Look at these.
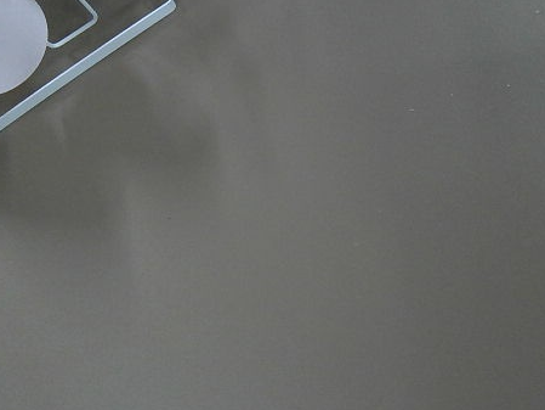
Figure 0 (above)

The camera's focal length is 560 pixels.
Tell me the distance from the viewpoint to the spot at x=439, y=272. about 40 centimetres
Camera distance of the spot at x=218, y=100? about 43 centimetres
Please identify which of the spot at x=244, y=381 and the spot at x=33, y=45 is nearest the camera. the spot at x=33, y=45
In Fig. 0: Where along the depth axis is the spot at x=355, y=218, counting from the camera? about 41 centimetres
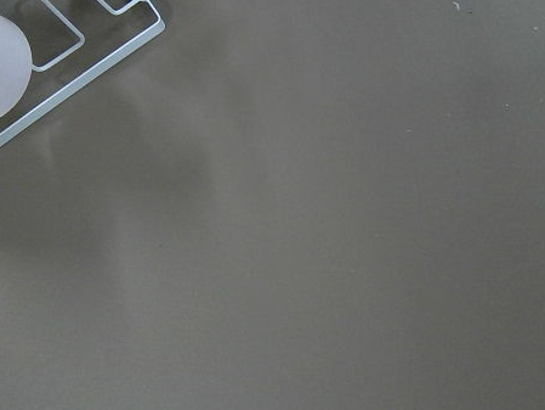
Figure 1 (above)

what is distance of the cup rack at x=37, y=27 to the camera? about 44 centimetres
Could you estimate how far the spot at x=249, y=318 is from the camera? about 40 centimetres
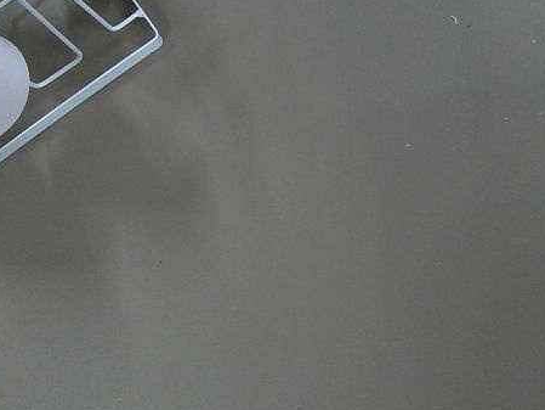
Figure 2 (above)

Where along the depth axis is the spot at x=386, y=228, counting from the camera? about 41 centimetres
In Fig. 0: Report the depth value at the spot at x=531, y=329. about 39 centimetres
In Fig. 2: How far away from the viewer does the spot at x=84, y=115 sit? about 43 centimetres
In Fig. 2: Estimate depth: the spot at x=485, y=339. about 39 centimetres
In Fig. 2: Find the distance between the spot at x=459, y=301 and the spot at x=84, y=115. about 31 centimetres
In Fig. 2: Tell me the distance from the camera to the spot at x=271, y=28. about 43 centimetres
